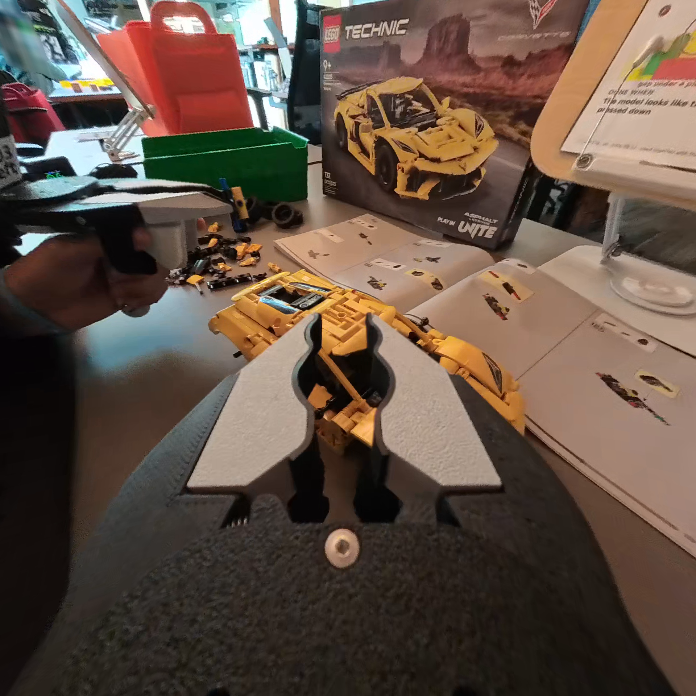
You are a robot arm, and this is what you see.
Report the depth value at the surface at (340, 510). 185 mm.
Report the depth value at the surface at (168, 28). 776 mm.
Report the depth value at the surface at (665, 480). 194 mm.
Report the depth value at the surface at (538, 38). 301 mm.
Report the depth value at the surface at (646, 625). 145 mm.
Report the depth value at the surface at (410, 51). 387 mm.
